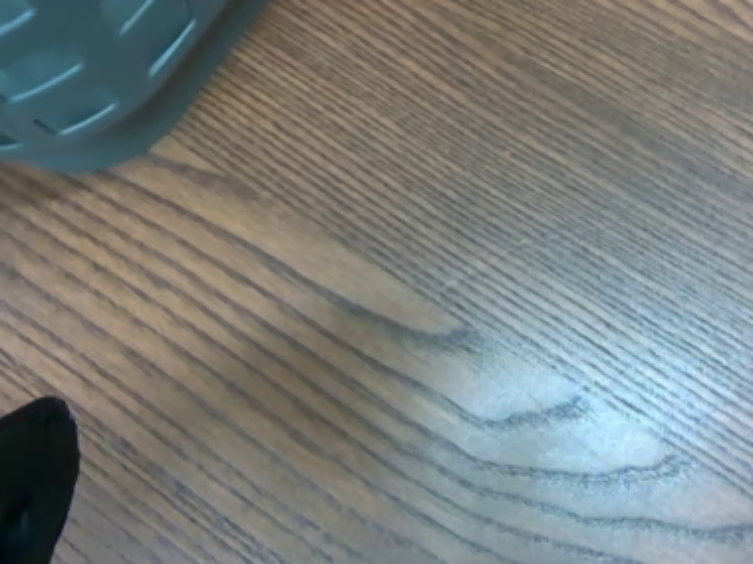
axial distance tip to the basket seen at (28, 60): 6.7cm
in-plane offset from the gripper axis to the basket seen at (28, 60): left 8.1cm; up 4.0cm
